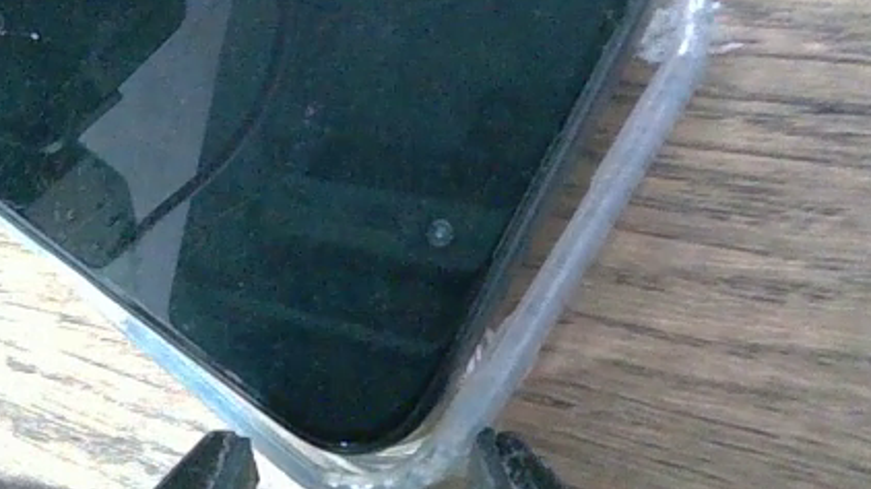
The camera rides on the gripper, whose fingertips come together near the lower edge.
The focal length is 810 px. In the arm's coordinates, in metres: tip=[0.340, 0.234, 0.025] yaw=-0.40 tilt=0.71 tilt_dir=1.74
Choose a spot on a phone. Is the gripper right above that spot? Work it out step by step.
Phone: pixel (265, 27)
Spot straight below the gripper: (387, 470)
Gap right in the image ≈ -0.007 m
Gap up in the image ≈ 0.053 m
Image right, in the arm's axes = (cos(yaw), sin(yaw)) = (cos(-0.40), sin(-0.40)) = (0.921, -0.389)
Image up, in the arm's axes = (-sin(yaw), cos(yaw)) = (0.389, 0.921)
Move = gap right × image right + gap up × image up = -0.007 × (0.921, -0.389) + 0.053 × (0.389, 0.921) = (0.014, 0.052) m
Target = tip + move = (0.340, 0.234) + (0.014, 0.052) = (0.354, 0.286) m
Length of the move = √(0.014² + 0.052²) = 0.054 m
Lined up (within 0.02 m)? 0.054 ≥ 0.02, so no
